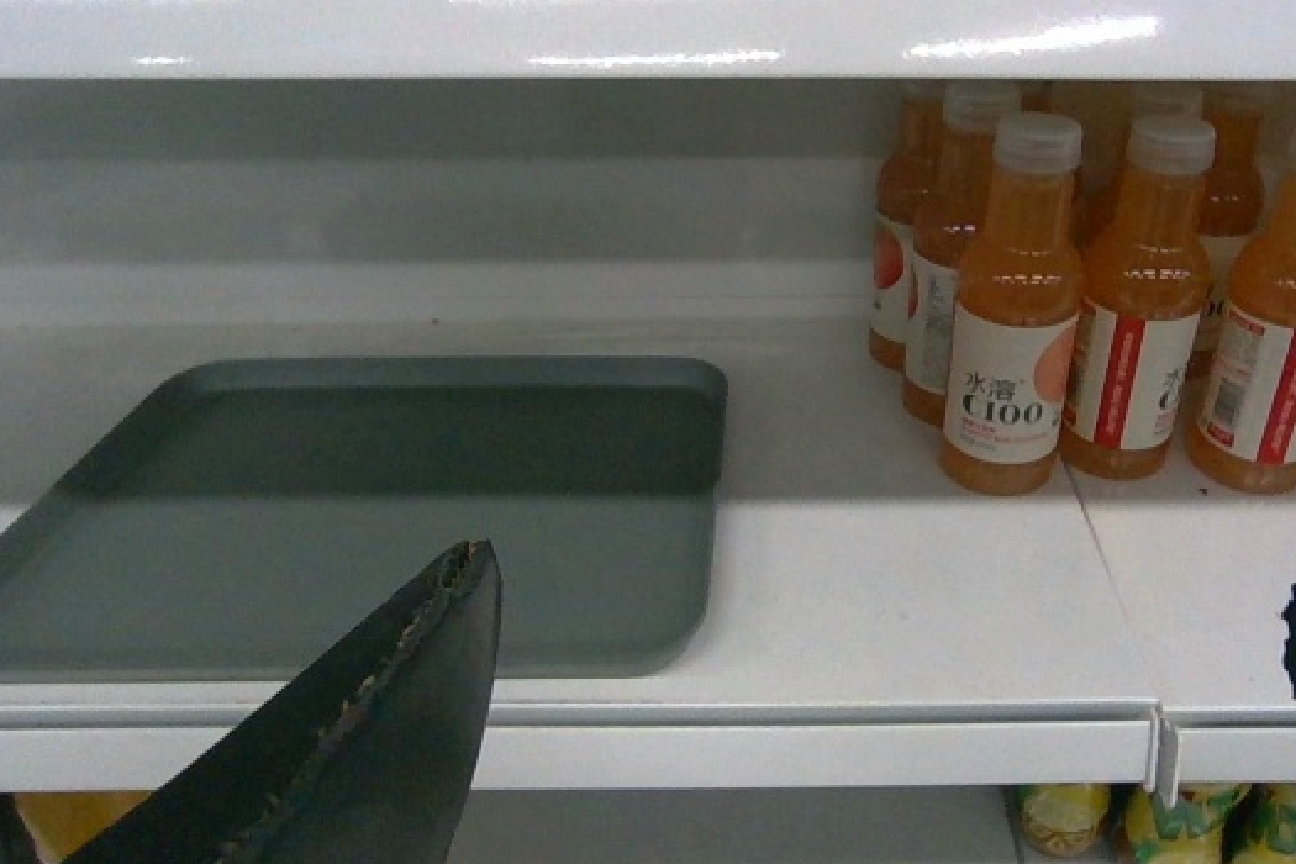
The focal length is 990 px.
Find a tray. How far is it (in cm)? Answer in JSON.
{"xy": [208, 467], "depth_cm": 53.6}
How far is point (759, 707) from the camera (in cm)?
39.8
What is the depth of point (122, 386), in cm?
60.9
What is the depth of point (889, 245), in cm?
58.1
